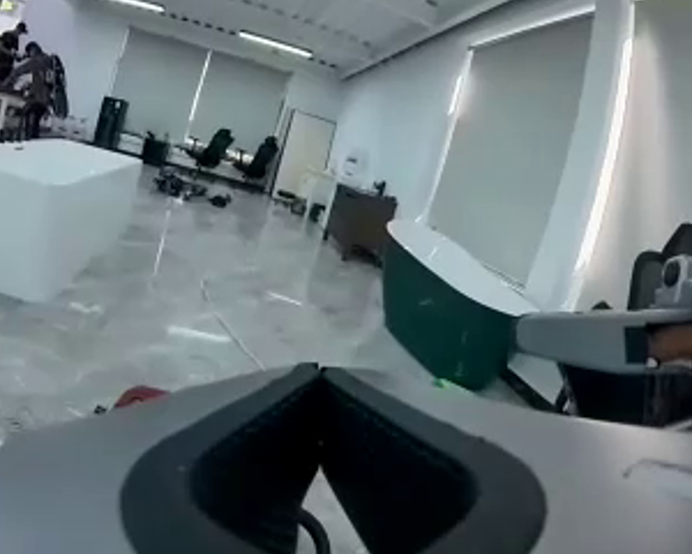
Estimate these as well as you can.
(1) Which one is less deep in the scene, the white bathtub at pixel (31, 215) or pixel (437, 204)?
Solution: The white bathtub at pixel (31, 215).
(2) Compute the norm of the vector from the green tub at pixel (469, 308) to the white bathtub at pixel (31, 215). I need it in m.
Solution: 2.08 m.
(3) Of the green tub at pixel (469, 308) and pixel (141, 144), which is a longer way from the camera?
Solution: Pixel (141, 144).
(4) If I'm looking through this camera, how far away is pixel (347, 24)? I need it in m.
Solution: 3.96 m.
